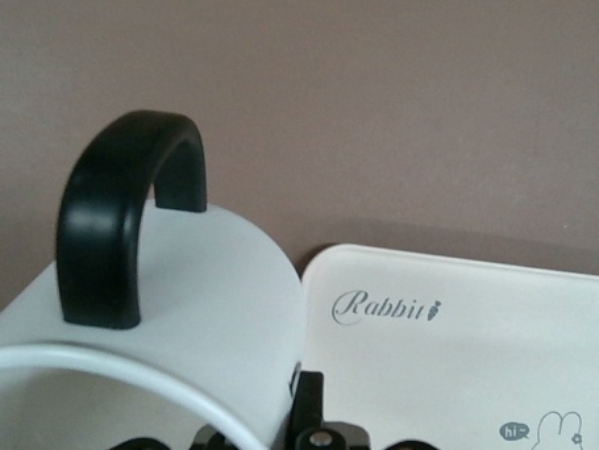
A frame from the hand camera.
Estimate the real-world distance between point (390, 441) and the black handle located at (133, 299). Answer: About 34.7 cm
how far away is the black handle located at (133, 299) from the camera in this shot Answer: About 10.8 cm
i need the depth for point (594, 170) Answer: About 41.8 cm
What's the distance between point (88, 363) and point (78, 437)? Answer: About 8.3 cm
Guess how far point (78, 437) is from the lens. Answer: About 16.6 cm
